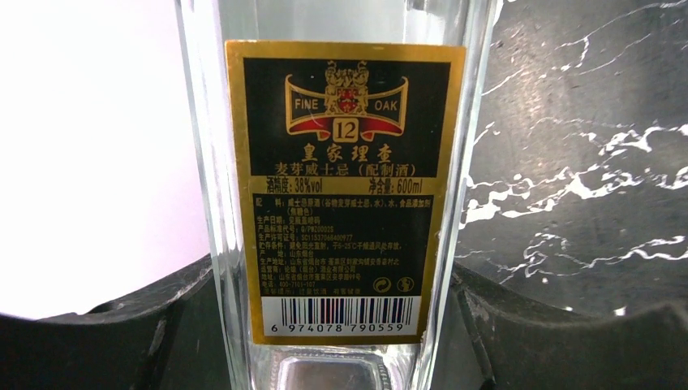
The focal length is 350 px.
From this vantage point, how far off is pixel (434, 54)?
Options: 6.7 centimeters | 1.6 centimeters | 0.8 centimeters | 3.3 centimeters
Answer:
6.7 centimeters
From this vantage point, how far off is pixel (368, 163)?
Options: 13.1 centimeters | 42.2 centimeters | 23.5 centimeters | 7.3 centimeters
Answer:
7.3 centimeters
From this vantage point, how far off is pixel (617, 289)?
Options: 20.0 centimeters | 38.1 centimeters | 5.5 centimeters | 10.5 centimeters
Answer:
20.0 centimeters
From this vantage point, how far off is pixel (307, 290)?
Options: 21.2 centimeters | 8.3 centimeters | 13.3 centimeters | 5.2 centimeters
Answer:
8.3 centimeters
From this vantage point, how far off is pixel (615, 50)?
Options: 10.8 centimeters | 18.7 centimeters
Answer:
18.7 centimeters
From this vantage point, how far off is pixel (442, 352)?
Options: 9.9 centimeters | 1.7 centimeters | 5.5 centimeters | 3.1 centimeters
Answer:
9.9 centimeters
